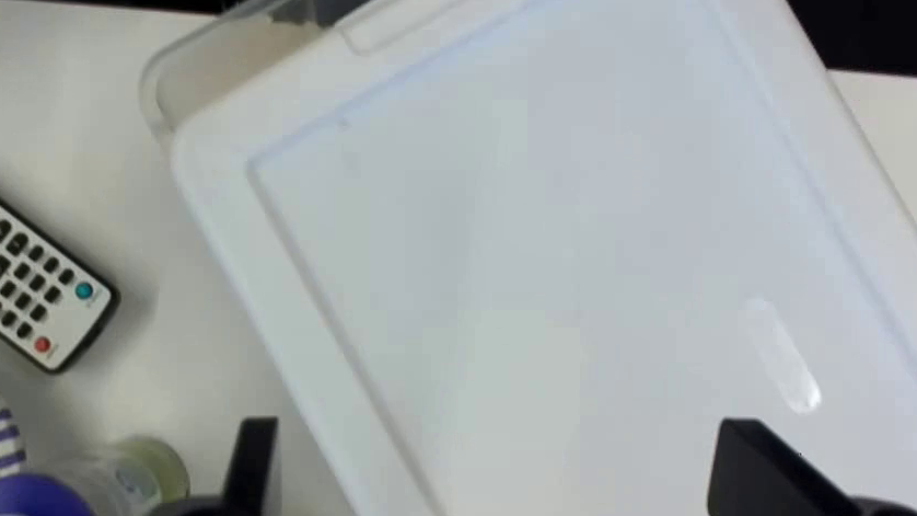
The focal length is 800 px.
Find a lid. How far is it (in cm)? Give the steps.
Location: (570, 251)
Edge pixels: (321, 445), (866, 147)
Span in the image = sqrt((866 - 321)^2 + (445 - 147)^2) = 621 px
Physical span ≈ 19.7 cm
Distance = focal length * physical span / span in the image = 800 * 19.7 / 621 = 25.4 cm
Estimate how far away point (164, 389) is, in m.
0.37
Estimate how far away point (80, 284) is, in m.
0.36
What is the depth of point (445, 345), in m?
0.26
